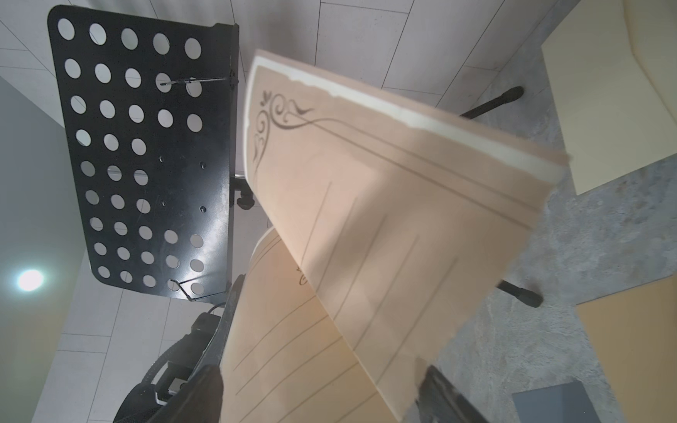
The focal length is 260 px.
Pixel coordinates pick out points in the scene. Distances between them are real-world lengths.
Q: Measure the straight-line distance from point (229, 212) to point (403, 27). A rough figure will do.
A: About 38 cm.
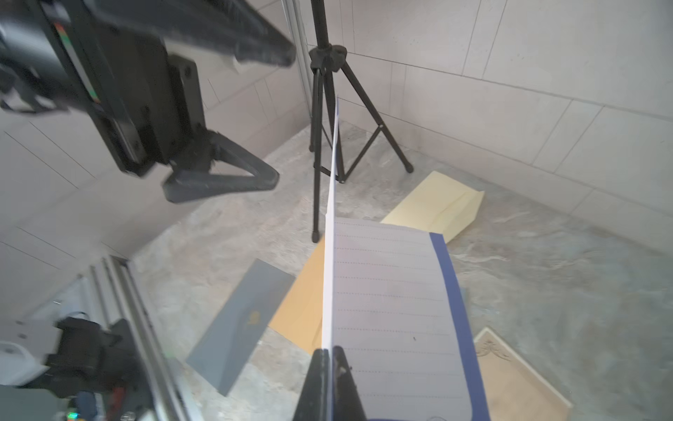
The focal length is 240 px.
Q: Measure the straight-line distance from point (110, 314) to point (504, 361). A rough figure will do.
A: About 76 cm.
